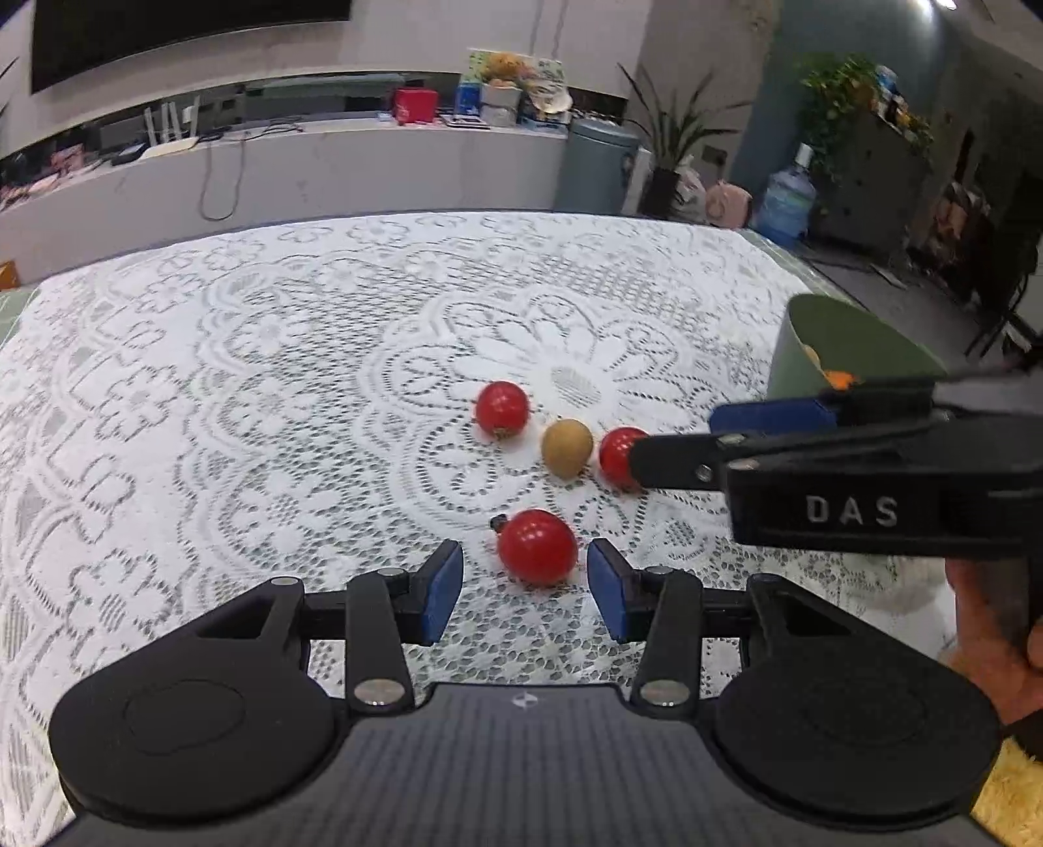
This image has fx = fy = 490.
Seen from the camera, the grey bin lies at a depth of 140 cm.
